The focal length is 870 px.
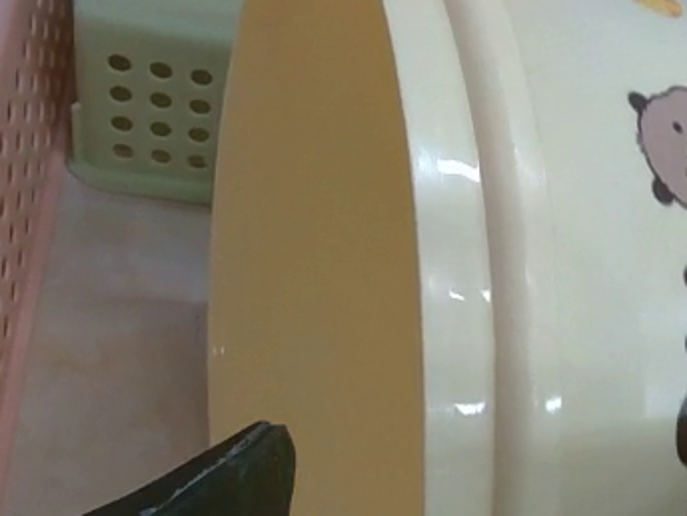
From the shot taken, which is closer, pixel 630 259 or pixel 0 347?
pixel 630 259

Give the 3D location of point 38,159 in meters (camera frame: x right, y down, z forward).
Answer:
(-0.115, -0.037, 0.374)

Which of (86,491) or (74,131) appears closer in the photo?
(86,491)

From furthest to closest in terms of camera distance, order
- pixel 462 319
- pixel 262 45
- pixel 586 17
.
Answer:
pixel 262 45 > pixel 586 17 > pixel 462 319

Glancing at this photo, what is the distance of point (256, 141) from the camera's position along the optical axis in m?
0.24

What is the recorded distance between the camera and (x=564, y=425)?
0.12m

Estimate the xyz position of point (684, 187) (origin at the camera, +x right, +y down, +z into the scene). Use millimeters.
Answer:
(59, -13, 143)

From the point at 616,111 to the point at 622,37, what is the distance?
0.02 metres

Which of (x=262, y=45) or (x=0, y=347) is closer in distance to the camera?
(x=262, y=45)

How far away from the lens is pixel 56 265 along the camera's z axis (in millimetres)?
378

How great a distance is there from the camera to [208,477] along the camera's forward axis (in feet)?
0.39

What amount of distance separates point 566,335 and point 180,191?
0.997ft

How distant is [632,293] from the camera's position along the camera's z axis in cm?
13.1

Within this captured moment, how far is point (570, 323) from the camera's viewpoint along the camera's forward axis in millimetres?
125

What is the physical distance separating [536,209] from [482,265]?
0.47 inches

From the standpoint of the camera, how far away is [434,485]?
4.72 inches

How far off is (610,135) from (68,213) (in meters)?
0.29

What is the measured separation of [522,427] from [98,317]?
0.900ft

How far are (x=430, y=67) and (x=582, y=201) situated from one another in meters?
0.03

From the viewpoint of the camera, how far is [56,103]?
39.6 centimetres

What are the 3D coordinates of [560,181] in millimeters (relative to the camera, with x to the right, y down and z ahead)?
(34, -12, 133)

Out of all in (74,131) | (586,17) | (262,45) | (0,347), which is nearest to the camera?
(586,17)

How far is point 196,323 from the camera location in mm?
372
